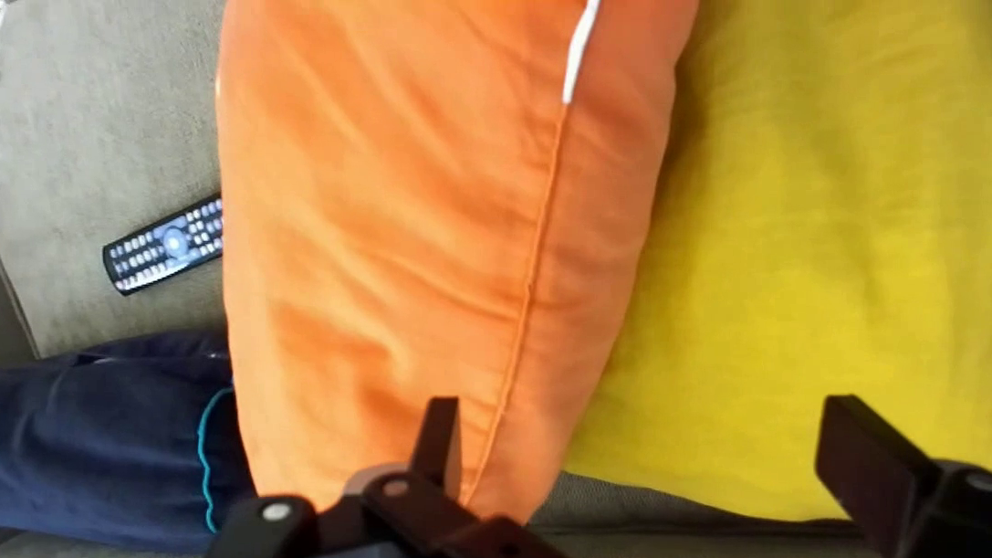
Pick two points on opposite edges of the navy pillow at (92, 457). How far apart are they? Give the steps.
Physical size ≈ 16.4 cm
Edges: (92, 348), (92, 540)
Size in the image = 540 - 348 = 192 px
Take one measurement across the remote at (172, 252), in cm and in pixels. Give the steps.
Physical size ≈ 4.7 cm
Edges: (157, 222), (181, 271)
Size in the image = sqrt((181 - 157)^2 + (271 - 222)^2) = 55 px
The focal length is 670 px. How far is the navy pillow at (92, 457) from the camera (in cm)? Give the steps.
Distance from the camera = focal length * physical size / size in the image = 670 * 16.4 / 192 = 57.2 cm
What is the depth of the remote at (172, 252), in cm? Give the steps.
Distance from the camera = focal length * physical size / size in the image = 670 * 4.7 / 55 = 57.3 cm
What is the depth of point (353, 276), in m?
0.26
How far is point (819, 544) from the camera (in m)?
0.39
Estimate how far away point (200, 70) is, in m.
0.56
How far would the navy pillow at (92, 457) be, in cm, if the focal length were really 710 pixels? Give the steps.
Distance from the camera = focal length * physical size / size in the image = 710 * 16.4 / 192 = 60.6 cm
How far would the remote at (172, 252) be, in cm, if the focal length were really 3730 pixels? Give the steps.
Distance from the camera = focal length * physical size / size in the image = 3730 * 4.7 / 55 = 318.7 cm
